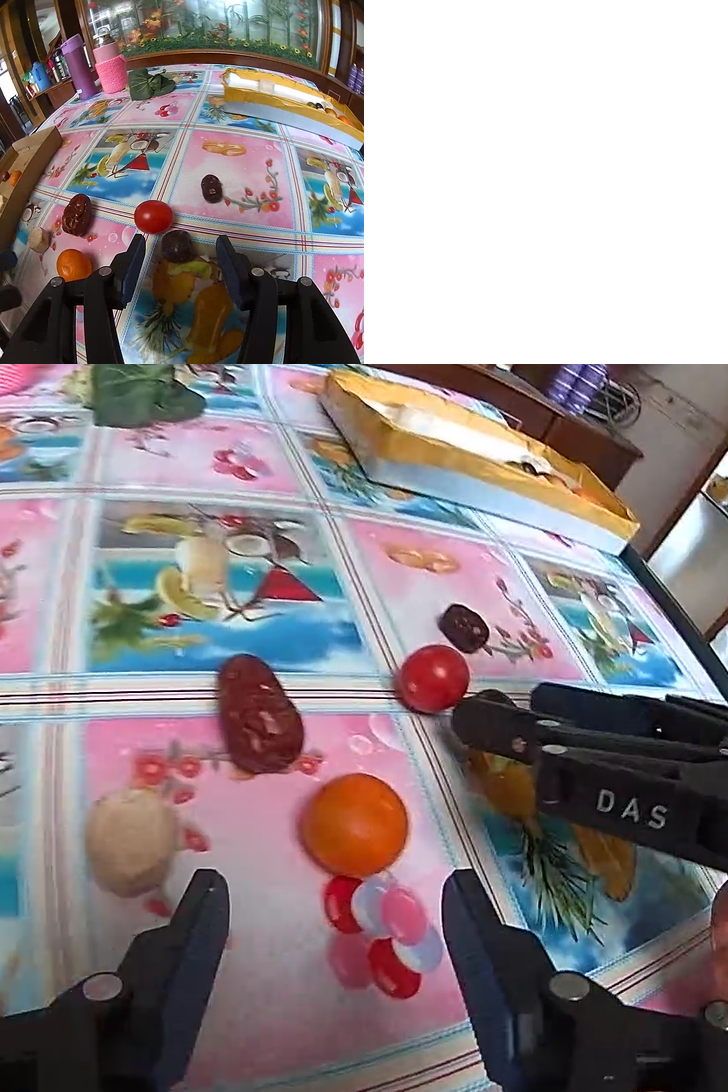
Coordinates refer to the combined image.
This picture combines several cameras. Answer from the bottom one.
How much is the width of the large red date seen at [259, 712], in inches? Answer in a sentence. The span of the large red date seen at [259, 712] from edge to edge is 1 inch.
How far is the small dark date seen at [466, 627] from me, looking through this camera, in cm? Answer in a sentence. Measured from the camera, the small dark date seen at [466, 627] is 26 centimetres away.
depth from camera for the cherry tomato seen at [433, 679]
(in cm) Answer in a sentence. Relative to the camera, the cherry tomato seen at [433, 679] sits at a depth of 22 centimetres.
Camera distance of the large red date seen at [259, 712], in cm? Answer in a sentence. Relative to the camera, the large red date seen at [259, 712] sits at a depth of 18 centimetres.
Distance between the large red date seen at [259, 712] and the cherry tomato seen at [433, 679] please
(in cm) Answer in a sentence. The estimated distance from the cherry tomato seen at [433, 679] to the large red date seen at [259, 712] is 8 centimetres.
